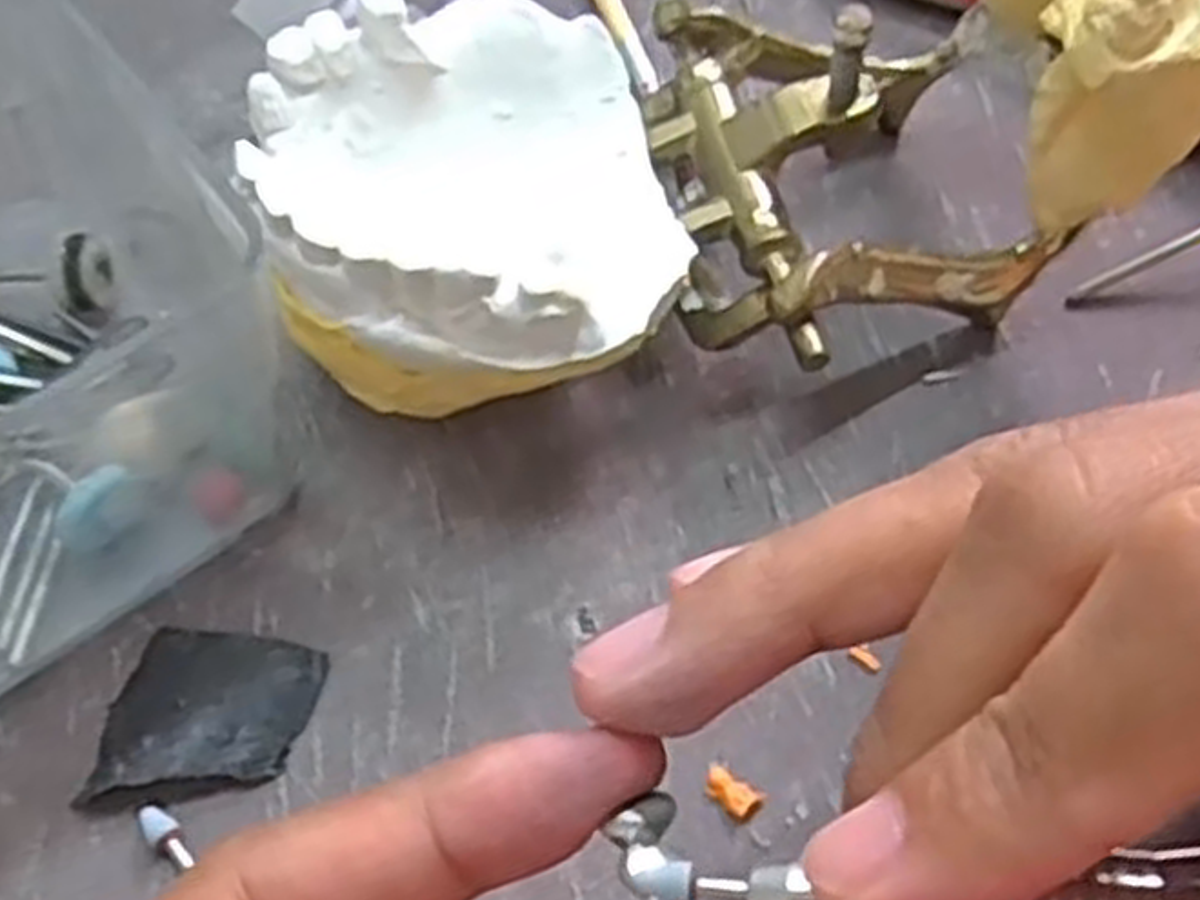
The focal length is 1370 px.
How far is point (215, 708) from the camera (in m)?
0.199
